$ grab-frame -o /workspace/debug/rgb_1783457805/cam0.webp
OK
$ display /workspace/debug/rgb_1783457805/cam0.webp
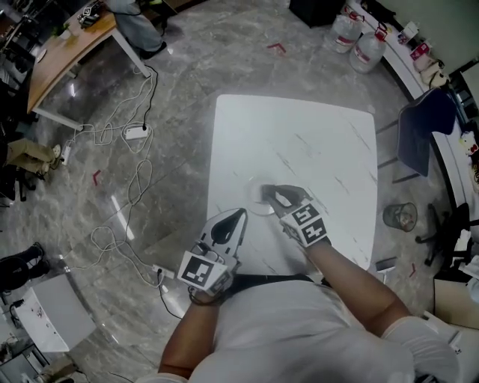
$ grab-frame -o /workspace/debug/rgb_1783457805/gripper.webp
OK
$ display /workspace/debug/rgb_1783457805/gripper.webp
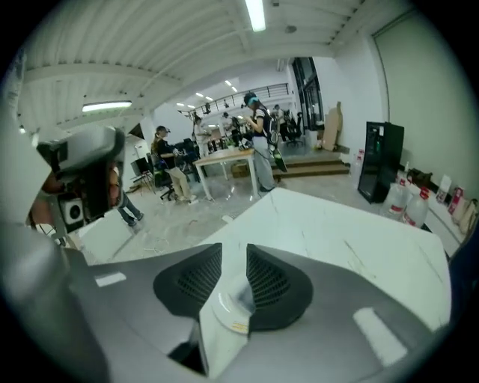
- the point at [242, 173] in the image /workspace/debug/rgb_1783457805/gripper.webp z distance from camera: 3.1 meters
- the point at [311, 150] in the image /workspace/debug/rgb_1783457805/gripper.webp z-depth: 3.1 meters
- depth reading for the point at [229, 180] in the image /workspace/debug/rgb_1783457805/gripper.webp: 3.0 meters
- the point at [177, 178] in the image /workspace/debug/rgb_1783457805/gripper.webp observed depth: 2.3 meters
